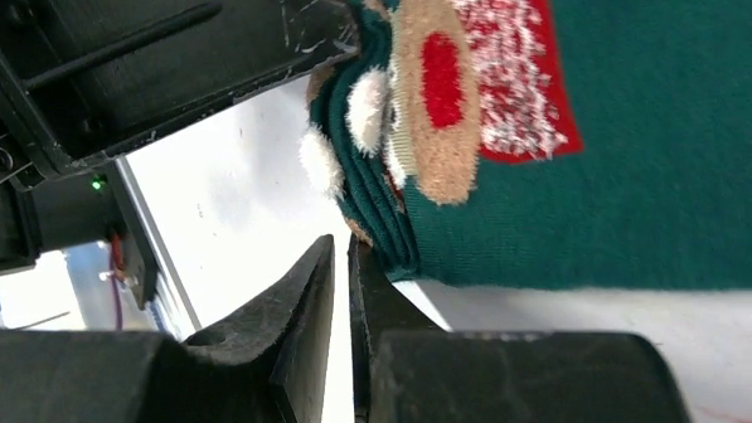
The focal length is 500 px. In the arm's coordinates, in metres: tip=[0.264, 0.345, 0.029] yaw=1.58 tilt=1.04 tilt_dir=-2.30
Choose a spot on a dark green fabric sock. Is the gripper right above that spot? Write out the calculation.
Dark green fabric sock: pixel (557, 32)
Spot straight below the gripper: (348, 247)
Offset right in the picture ≈ 0.062 m
Offset up in the picture ≈ 0.060 m
Picture right, in the arm's axes = (cos(yaw), sin(yaw)) = (cos(1.58), sin(1.58)) = (-0.009, 1.000)
Picture up, in the arm's axes = (-sin(yaw), cos(yaw)) = (-1.000, -0.009)
Move = offset right × picture right + offset up × picture up = 0.062 × (-0.009, 1.000) + 0.060 × (-1.000, -0.009) = (-0.061, 0.061) m
Target = tip + move = (0.264, 0.345) + (-0.061, 0.061) = (0.203, 0.406) m
Distance to move = √((-0.061)² + 0.061²) = 0.086 m
Lined up (within 0.02 m)? 0.086 ≥ 0.02, so no
